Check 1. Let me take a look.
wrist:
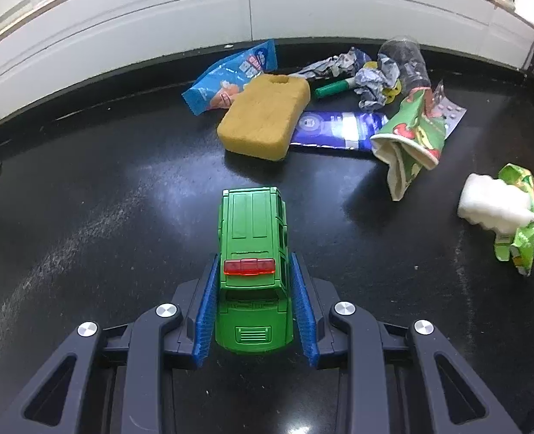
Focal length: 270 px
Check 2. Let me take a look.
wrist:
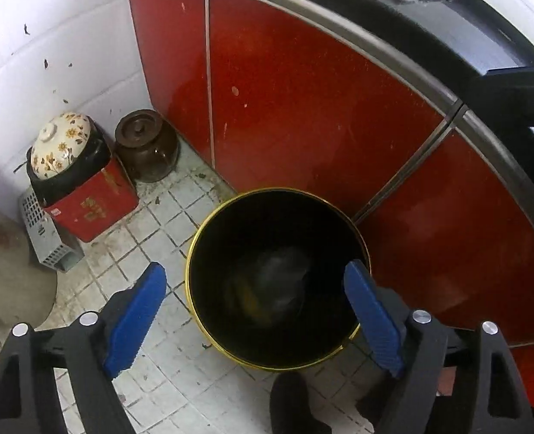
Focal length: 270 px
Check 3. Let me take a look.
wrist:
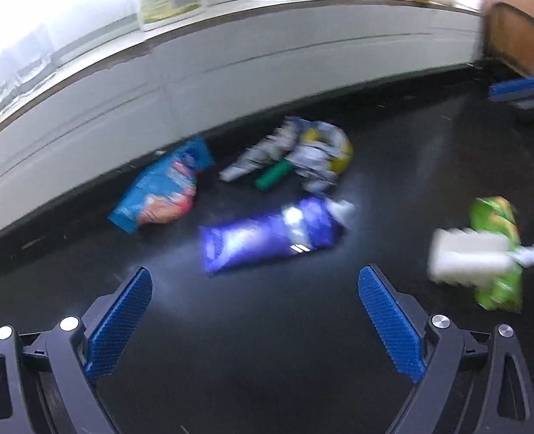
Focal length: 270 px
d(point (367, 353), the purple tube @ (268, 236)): 14.1 cm
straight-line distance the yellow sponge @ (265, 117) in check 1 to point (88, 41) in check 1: 25.3 cm
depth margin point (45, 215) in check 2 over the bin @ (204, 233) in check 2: 28.7 cm
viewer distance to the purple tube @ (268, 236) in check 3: 24.9 cm
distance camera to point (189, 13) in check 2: 35.9 cm
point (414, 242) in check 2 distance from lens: 34.3 cm
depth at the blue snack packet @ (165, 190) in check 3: 27.4 cm
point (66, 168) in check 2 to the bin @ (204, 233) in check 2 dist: 48.8 cm
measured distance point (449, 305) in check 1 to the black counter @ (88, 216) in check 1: 33.8 cm
